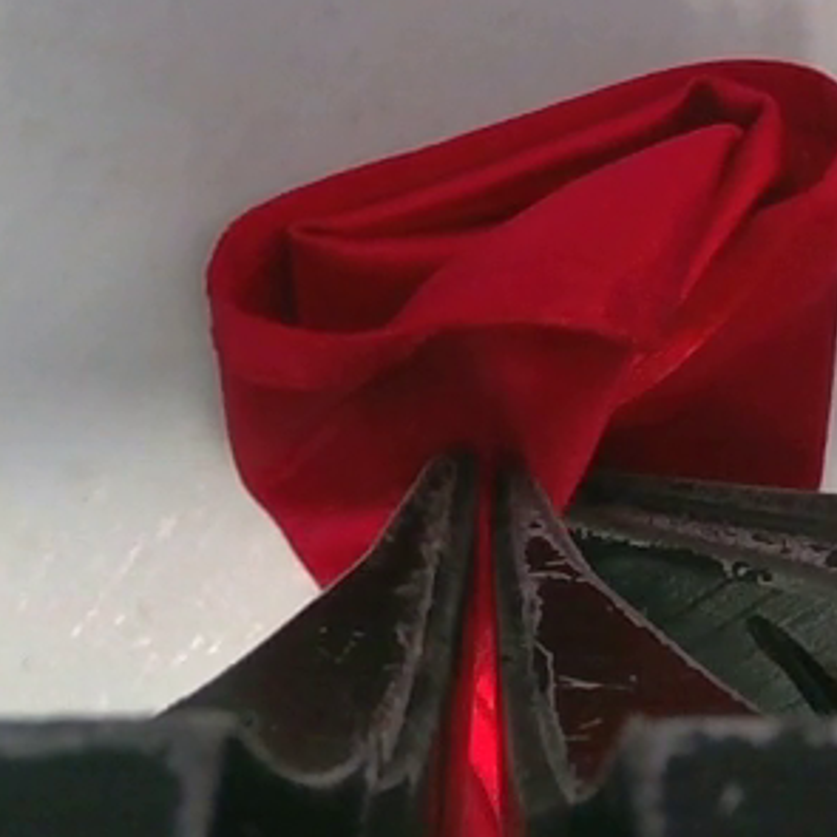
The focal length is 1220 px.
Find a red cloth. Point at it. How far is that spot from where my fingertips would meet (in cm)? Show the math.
Where the fingertips would meet: pixel (478, 497), depth ≈ 14.9 cm
Red cloth: pixel (540, 296), depth ≈ 13.5 cm
Forward = object depth - fingertip depth = 13.5 - 14.9 = -1.4 cm
Right of the fingertips ≈ 0.7 cm
Down from the fingertips ≈ -2.4 cm
Total distance = √(forward² + right² + down²) = √((-1.4)² + 0.7² + (-2.4)²) = 2.9 cm
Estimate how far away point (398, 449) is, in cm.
14.2
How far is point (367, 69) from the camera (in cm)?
13.7
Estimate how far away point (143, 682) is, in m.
0.157
